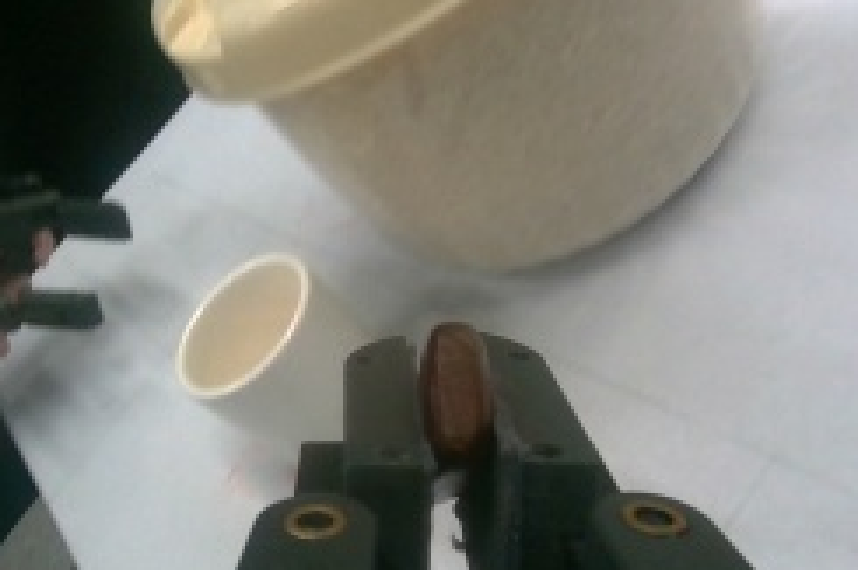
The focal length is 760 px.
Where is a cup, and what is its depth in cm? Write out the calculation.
Position in the image: (306, 333)
Opposite edges: (250, 428), (294, 255)
Size in the image = √((294 − 250)² + (428 − 255)²) = 179 px
Real size ≈ 6.5 cm
Distance from the camera = focal length × real size ÷ size in the image = 760 × 6.5 ÷ 179 = 27.6 cm
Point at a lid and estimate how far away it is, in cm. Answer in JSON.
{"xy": [271, 22], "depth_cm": 20.1}
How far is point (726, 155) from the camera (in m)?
0.281
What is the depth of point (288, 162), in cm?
47.7
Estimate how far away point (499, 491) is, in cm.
8.2
